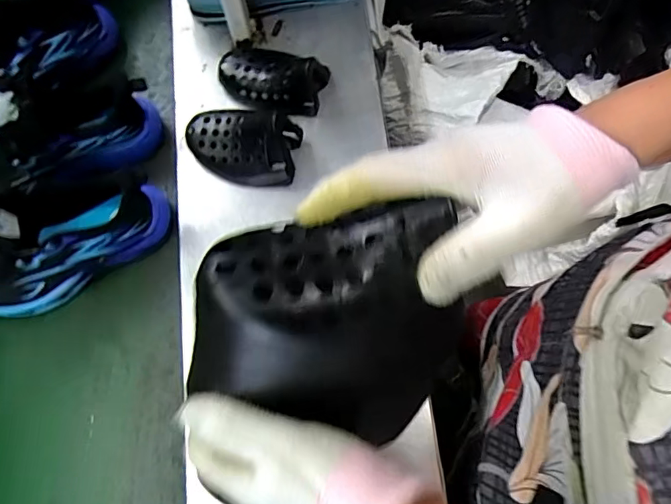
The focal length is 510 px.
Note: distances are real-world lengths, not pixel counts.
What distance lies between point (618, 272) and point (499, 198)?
0.219 metres

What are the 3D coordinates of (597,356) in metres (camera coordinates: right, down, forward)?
(0.179, 0.072, 0.347)

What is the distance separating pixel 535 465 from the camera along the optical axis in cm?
42.9

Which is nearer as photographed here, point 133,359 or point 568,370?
point 568,370

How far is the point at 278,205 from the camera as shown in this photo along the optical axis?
1.817 feet

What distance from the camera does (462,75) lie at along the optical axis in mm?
703

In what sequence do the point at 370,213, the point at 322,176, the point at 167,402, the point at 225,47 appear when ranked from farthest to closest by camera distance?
the point at 225,47
the point at 322,176
the point at 167,402
the point at 370,213

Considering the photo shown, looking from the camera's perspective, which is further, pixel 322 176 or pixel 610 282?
pixel 322 176

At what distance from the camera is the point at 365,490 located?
21.9cm

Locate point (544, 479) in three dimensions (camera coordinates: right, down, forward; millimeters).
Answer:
(171, 187, 416)

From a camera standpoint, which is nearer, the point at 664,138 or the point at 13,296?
the point at 664,138

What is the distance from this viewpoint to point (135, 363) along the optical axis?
0.521m

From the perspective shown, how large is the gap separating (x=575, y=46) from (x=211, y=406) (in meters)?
0.695

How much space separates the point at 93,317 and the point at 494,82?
570 mm

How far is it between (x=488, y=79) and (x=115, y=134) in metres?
0.474

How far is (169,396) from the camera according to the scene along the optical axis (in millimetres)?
509

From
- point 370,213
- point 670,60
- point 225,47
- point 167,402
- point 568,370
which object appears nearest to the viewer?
point 370,213

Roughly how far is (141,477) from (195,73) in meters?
0.468

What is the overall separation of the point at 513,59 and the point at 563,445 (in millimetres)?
505

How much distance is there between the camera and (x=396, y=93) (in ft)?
2.372

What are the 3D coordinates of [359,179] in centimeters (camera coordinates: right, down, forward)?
(1.1, -3.5, 24.2)

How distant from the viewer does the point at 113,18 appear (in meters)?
0.613

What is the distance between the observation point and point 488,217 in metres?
0.233
